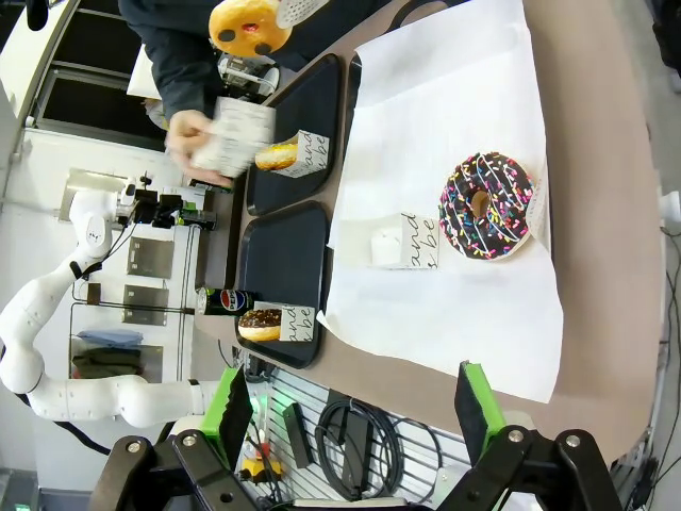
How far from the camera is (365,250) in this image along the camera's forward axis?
0.450m

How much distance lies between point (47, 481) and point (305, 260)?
12.137ft

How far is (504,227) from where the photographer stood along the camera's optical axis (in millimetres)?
296

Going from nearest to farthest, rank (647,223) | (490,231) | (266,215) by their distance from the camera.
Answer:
(647,223)
(490,231)
(266,215)

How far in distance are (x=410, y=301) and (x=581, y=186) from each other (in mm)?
209

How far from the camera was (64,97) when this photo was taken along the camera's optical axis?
2701mm

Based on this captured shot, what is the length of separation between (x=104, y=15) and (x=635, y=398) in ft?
14.840

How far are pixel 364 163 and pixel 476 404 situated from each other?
410 mm

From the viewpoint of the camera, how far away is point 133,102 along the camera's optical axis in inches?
120.31

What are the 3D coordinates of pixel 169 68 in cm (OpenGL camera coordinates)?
(-31.6, 38.1, -63.1)

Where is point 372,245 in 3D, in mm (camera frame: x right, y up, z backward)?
(43, 25, -439)

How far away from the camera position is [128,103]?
3025 millimetres

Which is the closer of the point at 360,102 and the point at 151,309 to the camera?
the point at 360,102

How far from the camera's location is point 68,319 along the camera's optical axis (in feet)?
8.488

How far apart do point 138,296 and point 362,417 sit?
282.9 centimetres

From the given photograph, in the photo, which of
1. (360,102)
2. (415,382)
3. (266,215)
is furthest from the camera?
(266,215)

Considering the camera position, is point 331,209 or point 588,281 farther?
point 331,209

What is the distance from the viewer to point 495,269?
323 millimetres

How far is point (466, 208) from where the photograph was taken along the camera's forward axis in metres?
0.329

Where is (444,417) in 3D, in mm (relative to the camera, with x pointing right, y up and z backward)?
(111, -152, -364)

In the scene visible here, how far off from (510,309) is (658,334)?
13.1 centimetres

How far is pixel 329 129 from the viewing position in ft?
1.917

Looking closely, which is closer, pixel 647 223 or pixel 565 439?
pixel 565 439
